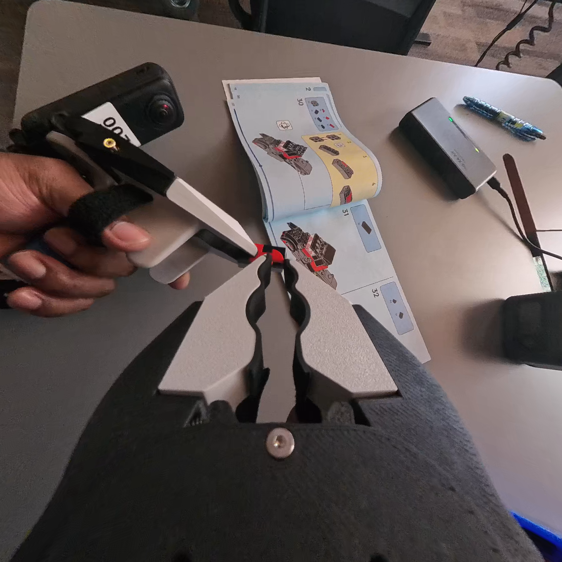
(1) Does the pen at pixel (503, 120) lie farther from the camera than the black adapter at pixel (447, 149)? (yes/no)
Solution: Yes
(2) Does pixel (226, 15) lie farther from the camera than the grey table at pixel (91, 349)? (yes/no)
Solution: Yes
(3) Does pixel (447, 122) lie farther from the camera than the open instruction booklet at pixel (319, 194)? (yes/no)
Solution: Yes
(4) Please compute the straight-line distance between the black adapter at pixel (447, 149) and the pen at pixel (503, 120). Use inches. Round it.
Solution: I'd say 6 in.
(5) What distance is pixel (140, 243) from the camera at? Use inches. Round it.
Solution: Looks like 5 in.
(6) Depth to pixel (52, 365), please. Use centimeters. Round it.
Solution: Maybe 19 cm.
